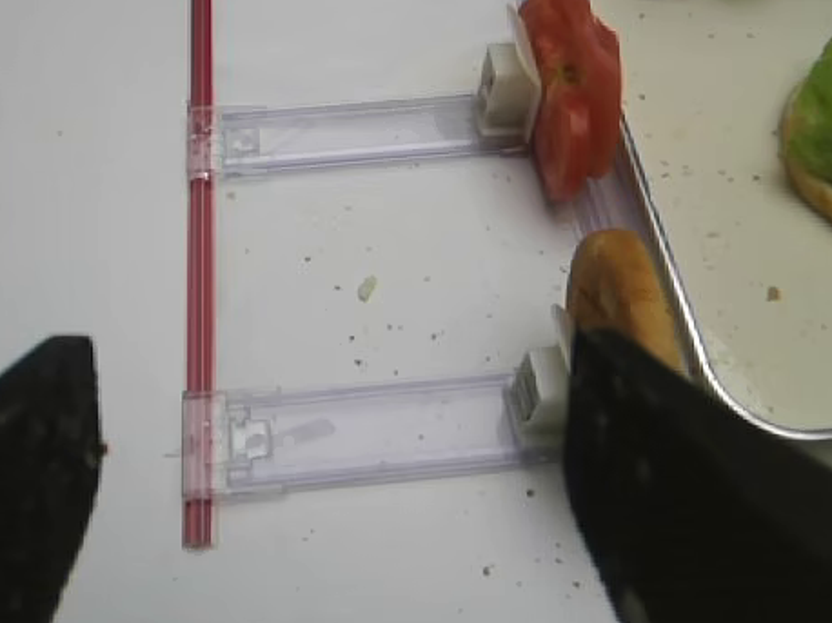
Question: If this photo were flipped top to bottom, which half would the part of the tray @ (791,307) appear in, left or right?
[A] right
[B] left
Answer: [A] right

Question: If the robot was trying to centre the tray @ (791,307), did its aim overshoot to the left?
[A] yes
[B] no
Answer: [A] yes

